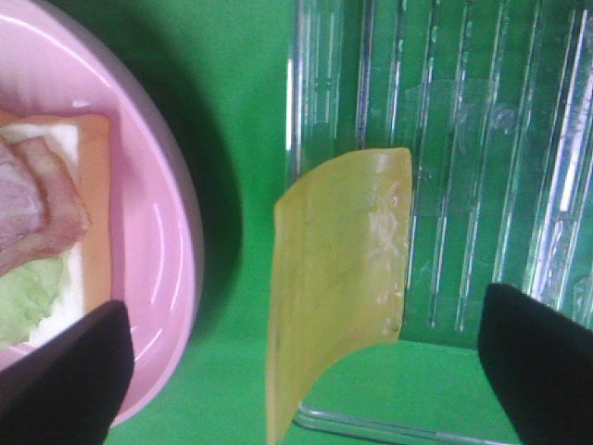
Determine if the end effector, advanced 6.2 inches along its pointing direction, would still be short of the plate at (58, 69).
nope
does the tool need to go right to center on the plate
nope
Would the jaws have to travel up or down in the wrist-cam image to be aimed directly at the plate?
up
